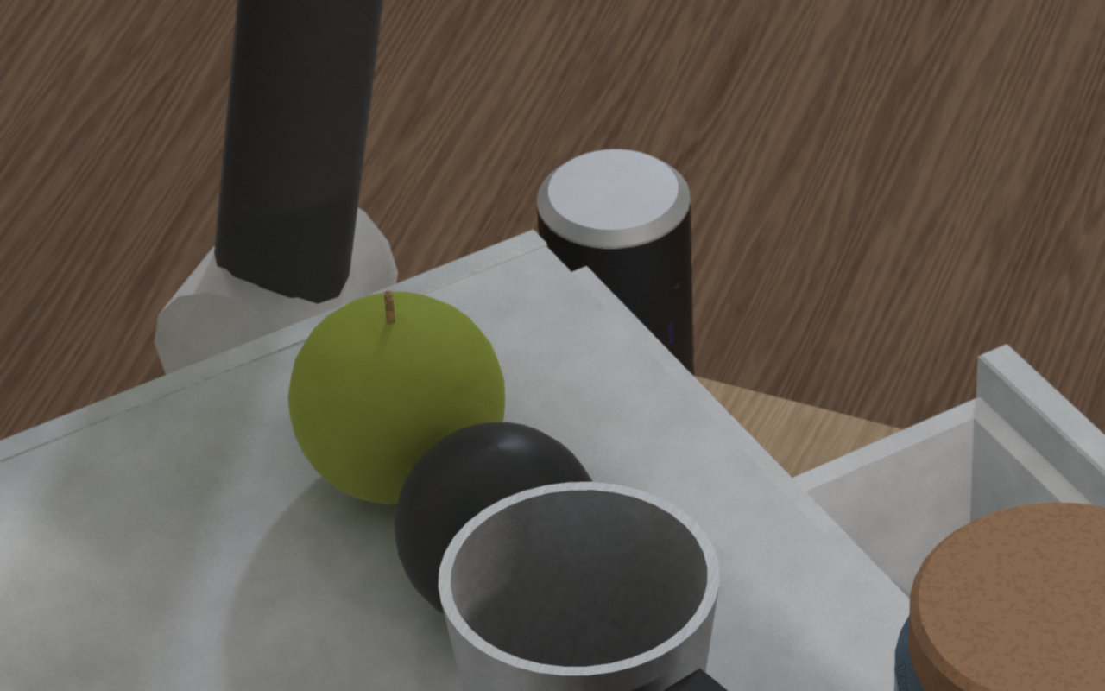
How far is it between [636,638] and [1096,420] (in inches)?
56.94

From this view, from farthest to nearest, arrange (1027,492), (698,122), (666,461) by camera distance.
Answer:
(698,122)
(1027,492)
(666,461)

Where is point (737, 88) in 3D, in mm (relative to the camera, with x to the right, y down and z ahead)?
(123, -171, 2762)

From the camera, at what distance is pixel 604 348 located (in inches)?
48.60

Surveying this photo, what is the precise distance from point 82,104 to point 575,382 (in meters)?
1.595

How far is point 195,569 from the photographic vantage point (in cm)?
116.8

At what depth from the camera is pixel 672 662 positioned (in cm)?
101.9

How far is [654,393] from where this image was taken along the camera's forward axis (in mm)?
1218

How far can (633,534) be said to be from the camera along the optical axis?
106.4 centimetres

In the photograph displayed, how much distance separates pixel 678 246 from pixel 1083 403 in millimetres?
1114

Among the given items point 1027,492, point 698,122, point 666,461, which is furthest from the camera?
point 698,122

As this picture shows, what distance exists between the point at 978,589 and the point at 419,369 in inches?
9.88

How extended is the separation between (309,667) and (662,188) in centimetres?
34.4

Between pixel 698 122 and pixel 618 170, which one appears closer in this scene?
pixel 618 170

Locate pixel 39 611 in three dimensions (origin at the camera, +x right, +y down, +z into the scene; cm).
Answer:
(-14.3, 7.4, 115.7)

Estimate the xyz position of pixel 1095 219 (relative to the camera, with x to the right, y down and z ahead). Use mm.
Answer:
(345, -80, 2641)

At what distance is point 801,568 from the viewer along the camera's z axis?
45.61 inches

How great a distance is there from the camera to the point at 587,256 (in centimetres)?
142.0

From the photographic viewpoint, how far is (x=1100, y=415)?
2498mm

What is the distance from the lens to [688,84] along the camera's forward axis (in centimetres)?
276.8

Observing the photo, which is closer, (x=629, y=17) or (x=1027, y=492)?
(x=1027, y=492)

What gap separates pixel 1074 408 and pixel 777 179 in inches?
51.62

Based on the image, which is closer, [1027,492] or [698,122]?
[1027,492]
